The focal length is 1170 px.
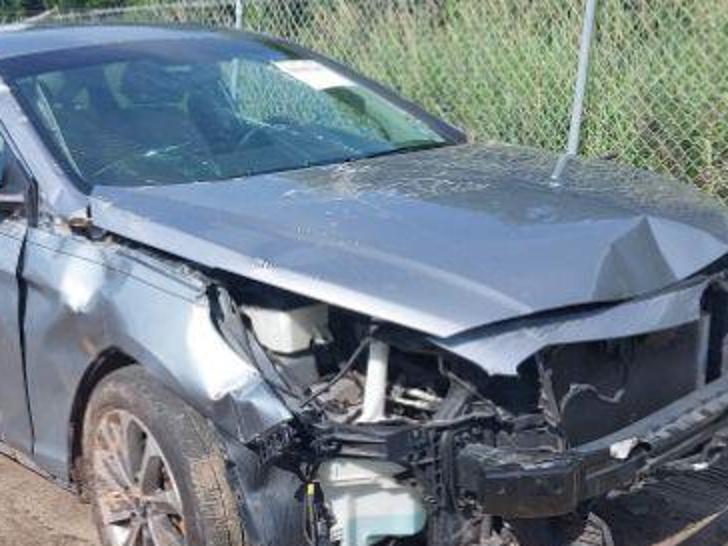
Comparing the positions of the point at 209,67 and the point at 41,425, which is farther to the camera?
the point at 209,67

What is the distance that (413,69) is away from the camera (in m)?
9.16

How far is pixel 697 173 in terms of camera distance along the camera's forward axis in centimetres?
785

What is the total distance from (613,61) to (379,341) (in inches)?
221

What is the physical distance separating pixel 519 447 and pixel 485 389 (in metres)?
0.17

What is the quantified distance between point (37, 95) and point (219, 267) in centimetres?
133

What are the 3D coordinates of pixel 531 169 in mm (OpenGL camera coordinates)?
(563, 352, -4074)

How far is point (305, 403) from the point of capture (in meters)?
3.00

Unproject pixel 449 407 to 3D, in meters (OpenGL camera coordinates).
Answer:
(0.21, -0.34, -2.97)

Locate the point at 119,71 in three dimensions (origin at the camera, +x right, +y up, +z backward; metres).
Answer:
(-0.91, 0.75, -4.31)

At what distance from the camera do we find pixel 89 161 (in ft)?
12.6

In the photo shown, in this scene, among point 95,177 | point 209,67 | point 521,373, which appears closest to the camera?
point 521,373

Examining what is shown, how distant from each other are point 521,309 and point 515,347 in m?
0.09

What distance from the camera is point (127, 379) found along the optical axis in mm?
3404

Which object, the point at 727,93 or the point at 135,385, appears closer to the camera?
the point at 135,385

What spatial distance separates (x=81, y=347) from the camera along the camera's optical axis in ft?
11.6

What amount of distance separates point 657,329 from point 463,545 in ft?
2.51

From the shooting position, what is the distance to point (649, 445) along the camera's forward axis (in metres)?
3.14

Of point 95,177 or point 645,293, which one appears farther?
point 95,177

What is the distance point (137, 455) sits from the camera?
3472 mm

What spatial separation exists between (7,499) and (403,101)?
2304 millimetres

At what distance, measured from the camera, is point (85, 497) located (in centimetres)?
378

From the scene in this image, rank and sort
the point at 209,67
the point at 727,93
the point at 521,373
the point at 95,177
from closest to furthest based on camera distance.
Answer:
the point at 521,373
the point at 95,177
the point at 209,67
the point at 727,93
